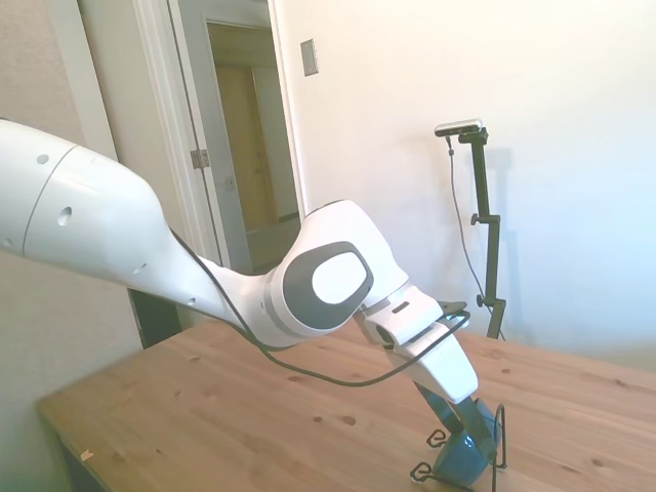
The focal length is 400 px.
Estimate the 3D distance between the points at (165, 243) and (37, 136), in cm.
14.1
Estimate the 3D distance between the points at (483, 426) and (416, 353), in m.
0.131
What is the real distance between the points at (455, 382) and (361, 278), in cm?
14.2
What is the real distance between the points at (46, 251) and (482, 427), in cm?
46.5
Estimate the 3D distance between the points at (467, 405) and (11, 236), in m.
0.464
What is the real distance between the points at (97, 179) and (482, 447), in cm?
47.5
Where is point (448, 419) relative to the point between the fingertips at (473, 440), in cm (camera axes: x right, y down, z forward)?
-1.9, -0.9, 3.9
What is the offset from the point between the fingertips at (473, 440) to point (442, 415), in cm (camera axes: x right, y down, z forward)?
-2.8, -1.5, 3.8
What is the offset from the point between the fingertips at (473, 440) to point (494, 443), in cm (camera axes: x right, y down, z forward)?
0.8, -1.9, -4.6
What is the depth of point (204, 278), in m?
0.468
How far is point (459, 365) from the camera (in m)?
0.408
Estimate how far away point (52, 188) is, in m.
0.309
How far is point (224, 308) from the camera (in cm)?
47.7
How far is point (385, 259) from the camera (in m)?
0.475
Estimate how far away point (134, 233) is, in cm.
34.9
